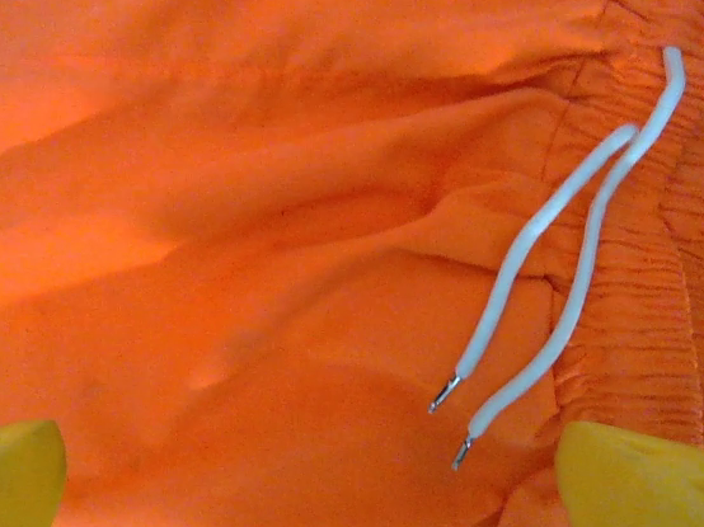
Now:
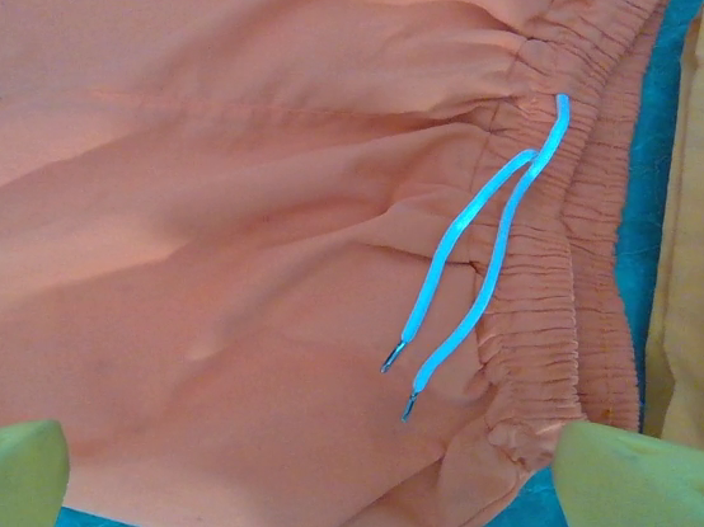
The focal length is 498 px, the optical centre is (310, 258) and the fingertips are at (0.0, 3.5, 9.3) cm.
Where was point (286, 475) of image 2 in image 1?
out of view
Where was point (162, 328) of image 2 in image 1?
[158, 347]
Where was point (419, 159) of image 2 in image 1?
[478, 137]
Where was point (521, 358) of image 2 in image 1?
[615, 408]
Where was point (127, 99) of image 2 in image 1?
[104, 63]
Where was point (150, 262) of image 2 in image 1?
[140, 266]
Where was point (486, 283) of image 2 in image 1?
[568, 307]
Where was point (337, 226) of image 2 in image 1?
[372, 227]
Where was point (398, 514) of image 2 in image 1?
out of view
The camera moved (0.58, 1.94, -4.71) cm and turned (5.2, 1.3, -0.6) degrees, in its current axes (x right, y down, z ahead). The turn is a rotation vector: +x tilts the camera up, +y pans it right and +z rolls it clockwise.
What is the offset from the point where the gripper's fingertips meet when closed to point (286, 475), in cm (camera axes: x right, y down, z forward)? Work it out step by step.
Match in image 1: out of view, so can't triangulate
Depth ~ 21.9 cm
Right of the camera = (x - centre x) * depth / focal length = (286 - 310) * 21.9 / 498 = -1.1 cm
Down from the camera = (y - centre y) * depth / focal length = (475 - 258) * 21.9 / 498 = 9.5 cm
From the fingertips = (right, down, depth) - fingertips = (-1.1, 9.5, 21.9) - (0.0, 3.5, 9.3) = (-1.1, 6.0, 12.6) cm
Between the fingers? no
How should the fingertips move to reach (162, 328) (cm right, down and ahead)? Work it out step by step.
Match in image 1: (158, 347)
Lens distortion: small
Corrected for the turn = (158, 347) rotated by (-5.2, -1.3, 0.6) degrees = (141, 394)
Shift in y = 394 - 328 = 66 px
Pixels from centre = 394 - 258 = 136 px
Depth = (focal length * move down - pixels from centre * move ahead) / shift = (498 * 1.94 - 136 * (-4.71)) / 66 = (966.12 - (-640.56)) / 66 = 1606.68 / 66 = 24.3 cm
Right of the camera = (x - centre x) * depth / focal length = (162 - 310) * 24.3 / 498 = -7.2 cm
Down from the camera = (y - centre y) * depth / focal length = (328 - 258) * 24.3 / 498 = 3.4 cm
From the fingertips = (right, down, depth) - fingertips = (-7.2, 3.4, 24.3) - (0.0, 3.5, 9.3) = (-7.2, -0.1, 15.0) cm
Between the fingers? no
